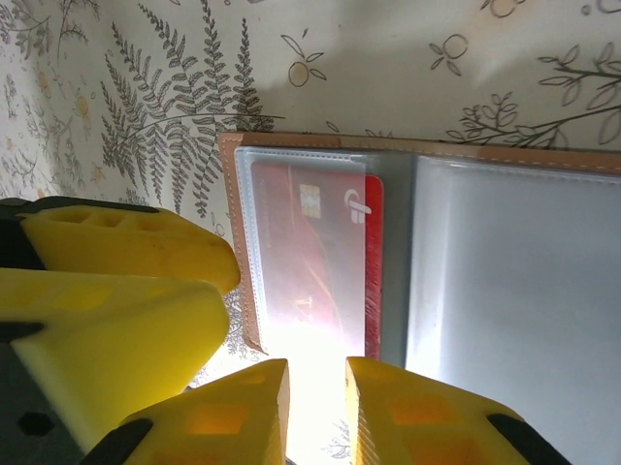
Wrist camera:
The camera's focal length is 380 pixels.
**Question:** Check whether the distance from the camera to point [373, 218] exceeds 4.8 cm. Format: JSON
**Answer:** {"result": true}

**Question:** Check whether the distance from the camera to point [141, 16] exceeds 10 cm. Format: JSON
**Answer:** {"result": true}

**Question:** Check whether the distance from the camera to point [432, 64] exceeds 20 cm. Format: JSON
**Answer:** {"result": false}

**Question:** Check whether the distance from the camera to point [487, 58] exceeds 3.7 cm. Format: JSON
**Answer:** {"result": true}

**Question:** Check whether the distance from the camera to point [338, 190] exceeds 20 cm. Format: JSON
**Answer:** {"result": false}

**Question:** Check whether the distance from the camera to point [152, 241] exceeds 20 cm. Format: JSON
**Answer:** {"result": false}

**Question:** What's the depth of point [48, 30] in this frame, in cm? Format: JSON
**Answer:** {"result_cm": 23.4}

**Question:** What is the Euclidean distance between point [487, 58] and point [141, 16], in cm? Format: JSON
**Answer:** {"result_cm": 15.5}

